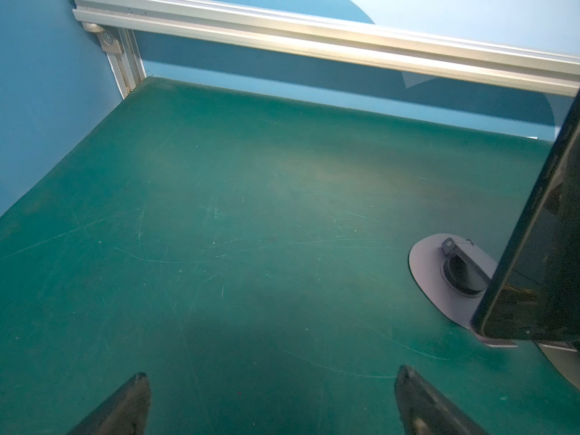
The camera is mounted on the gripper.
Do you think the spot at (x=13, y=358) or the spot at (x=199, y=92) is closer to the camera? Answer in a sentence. From the camera's viewpoint, the closer of the spot at (x=13, y=358) and the spot at (x=199, y=92) is the spot at (x=13, y=358).
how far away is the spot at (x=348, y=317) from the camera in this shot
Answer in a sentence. The estimated depth of the spot at (x=348, y=317) from the camera is 0.174 metres.
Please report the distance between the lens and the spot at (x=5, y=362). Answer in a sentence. The depth of the spot at (x=5, y=362) is 0.124 metres.
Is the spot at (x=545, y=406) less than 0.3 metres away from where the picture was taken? Yes
